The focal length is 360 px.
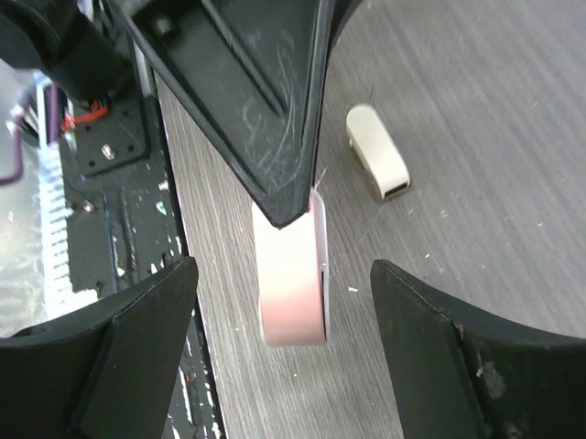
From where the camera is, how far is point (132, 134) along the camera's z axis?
33.1 centimetres

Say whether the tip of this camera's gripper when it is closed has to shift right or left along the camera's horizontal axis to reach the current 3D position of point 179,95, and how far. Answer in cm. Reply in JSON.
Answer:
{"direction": "left", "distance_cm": 3.2}

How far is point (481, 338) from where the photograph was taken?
6.7cm

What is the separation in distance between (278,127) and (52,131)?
1.141 ft

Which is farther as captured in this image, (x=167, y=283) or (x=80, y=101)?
(x=80, y=101)

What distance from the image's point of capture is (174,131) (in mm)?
332

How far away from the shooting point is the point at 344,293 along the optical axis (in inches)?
10.15

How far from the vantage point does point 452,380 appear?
0.255ft

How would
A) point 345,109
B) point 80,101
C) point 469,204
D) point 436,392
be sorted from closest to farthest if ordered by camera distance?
1. point 436,392
2. point 469,204
3. point 345,109
4. point 80,101

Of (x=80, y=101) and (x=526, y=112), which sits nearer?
(x=526, y=112)

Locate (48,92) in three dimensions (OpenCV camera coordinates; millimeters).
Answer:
(-256, -140, 380)

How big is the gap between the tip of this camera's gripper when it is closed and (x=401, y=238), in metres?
0.14

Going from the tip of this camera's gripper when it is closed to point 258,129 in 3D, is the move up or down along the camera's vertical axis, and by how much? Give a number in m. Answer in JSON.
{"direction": "up", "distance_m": 0.048}

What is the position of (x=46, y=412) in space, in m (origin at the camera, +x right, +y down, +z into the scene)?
(-0.042, 0.033, 0.062)

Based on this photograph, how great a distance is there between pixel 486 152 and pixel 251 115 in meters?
0.22

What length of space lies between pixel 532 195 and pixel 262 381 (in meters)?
0.23

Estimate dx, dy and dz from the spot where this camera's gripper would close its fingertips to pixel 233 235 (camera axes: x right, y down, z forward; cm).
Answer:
(-4.2, -0.8, 13.9)

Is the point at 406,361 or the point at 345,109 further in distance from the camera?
the point at 345,109

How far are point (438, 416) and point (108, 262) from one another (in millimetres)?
286

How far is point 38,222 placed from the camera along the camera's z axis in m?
0.33

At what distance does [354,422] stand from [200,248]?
0.553 feet

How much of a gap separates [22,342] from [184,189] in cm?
25.7

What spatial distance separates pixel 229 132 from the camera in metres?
0.12

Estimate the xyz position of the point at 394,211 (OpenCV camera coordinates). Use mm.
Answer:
(79, -9, 268)

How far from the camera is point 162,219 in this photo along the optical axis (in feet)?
1.00

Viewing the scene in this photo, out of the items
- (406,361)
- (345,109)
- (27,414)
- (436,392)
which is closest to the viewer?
(27,414)

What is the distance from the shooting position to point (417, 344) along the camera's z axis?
0.10m
